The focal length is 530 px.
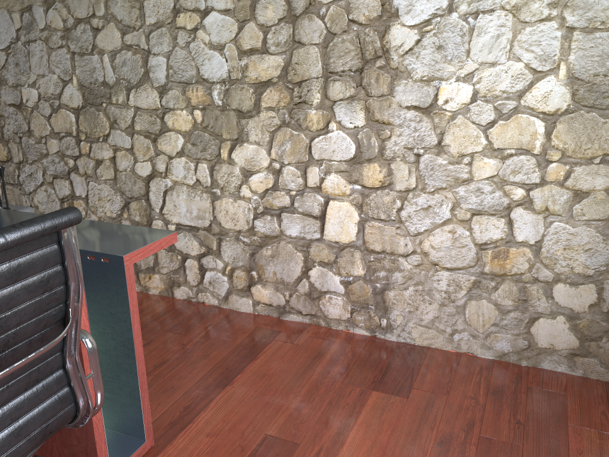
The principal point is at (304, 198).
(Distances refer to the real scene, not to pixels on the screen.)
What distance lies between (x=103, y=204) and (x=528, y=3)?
247 centimetres

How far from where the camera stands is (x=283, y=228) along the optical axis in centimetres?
266

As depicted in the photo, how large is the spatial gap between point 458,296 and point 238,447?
3.73 ft

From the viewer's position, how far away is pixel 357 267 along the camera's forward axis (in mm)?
2534

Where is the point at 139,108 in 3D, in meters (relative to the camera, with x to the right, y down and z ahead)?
(-0.90, -0.49, 2.86)

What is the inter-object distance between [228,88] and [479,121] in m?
1.21

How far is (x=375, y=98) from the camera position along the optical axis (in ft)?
7.53

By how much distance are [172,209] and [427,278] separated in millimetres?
1432

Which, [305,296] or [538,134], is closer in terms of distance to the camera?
[538,134]

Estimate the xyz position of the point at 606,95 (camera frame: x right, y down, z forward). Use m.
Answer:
(1.11, -0.38, 1.94)

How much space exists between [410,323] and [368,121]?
0.96 meters

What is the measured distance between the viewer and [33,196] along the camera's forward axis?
11.1 feet

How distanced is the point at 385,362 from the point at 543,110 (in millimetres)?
1255

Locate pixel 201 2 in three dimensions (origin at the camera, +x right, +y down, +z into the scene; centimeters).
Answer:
(-49, -95, 254)

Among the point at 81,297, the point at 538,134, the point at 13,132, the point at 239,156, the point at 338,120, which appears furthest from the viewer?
the point at 13,132

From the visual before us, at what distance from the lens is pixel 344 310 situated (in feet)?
8.59

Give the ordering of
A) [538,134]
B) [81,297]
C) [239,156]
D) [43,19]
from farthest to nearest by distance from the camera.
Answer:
[43,19]
[239,156]
[538,134]
[81,297]

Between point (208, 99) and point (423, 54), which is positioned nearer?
point (423, 54)

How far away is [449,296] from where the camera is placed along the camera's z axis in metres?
2.38

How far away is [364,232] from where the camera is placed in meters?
2.48

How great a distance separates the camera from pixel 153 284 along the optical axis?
3120 mm

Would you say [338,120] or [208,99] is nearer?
[338,120]

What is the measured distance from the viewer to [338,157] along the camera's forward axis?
244cm
